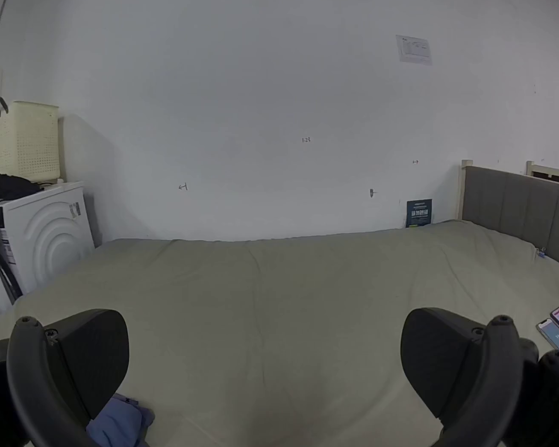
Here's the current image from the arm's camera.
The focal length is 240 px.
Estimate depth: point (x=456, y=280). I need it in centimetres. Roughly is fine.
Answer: About 66 centimetres from the camera.
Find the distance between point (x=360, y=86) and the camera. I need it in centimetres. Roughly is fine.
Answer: I'd say 105 centimetres.
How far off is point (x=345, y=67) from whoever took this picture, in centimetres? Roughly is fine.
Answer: I'd estimate 102 centimetres.
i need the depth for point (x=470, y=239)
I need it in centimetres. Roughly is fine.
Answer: Somewhere near 90 centimetres.
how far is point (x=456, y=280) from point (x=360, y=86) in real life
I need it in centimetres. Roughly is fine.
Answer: Straight line: 99 centimetres.
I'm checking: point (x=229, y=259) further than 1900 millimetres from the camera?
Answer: No
